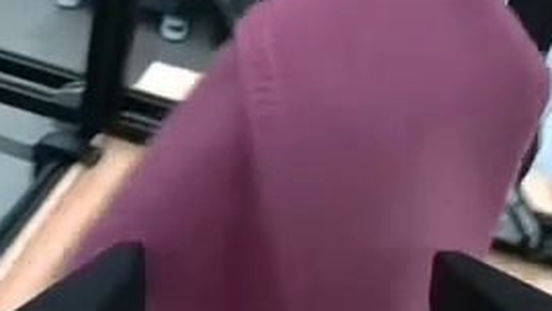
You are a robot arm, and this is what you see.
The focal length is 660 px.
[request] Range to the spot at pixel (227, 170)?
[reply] 4.2 in
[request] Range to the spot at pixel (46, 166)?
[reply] 23.5 in
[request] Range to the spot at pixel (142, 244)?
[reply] 4.1 in
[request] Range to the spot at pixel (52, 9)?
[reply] 101.5 in
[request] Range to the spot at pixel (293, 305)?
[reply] 4.4 in
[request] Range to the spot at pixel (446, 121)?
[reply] 4.5 in
